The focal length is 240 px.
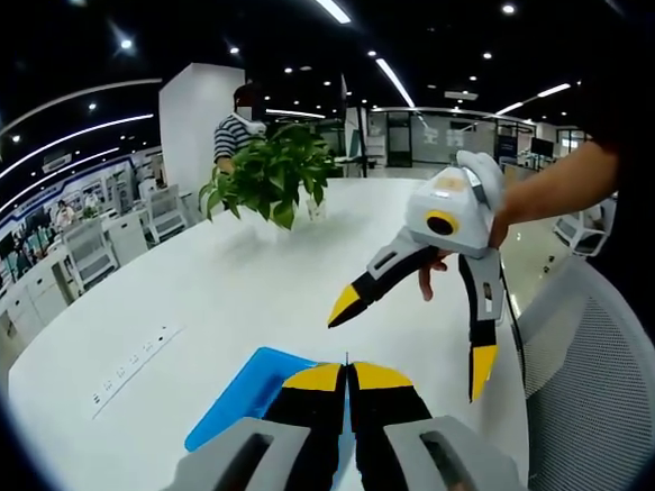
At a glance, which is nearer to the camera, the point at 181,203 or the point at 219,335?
the point at 219,335

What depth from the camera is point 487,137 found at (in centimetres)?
453.5

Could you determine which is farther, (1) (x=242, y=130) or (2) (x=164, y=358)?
(1) (x=242, y=130)

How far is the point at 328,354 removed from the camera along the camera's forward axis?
1.028ft

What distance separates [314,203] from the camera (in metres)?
0.795

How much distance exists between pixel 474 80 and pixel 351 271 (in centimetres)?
543.4

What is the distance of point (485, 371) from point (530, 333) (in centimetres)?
23.8

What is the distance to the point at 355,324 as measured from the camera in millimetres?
367

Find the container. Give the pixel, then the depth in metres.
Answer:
[244,396], 0.227 metres

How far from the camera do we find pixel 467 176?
16.0 centimetres

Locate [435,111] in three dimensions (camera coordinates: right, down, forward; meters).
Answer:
(2.676, -3.483, 4.940)

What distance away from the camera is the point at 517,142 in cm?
407.4

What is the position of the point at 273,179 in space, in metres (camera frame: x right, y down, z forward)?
(-0.129, -0.158, 0.541)

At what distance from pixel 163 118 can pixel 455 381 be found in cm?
411.5

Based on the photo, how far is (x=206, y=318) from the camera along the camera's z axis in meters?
0.405

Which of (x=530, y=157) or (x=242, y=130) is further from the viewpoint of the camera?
(x=530, y=157)

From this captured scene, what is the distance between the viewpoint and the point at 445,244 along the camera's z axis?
0.191 meters

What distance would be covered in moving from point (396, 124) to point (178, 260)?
6.248 m
